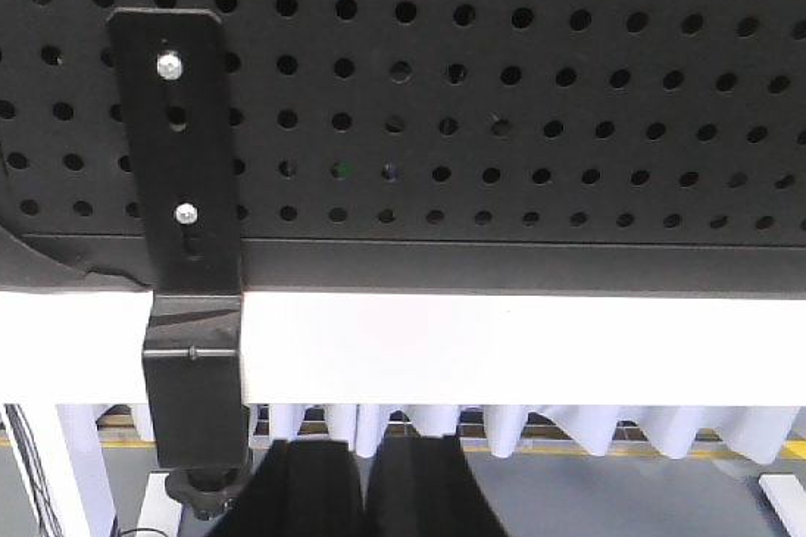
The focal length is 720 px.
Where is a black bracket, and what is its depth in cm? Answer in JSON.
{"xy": [166, 50], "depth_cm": 20.5}
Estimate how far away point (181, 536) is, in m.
1.152
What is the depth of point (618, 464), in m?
1.332
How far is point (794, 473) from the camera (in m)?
1.351
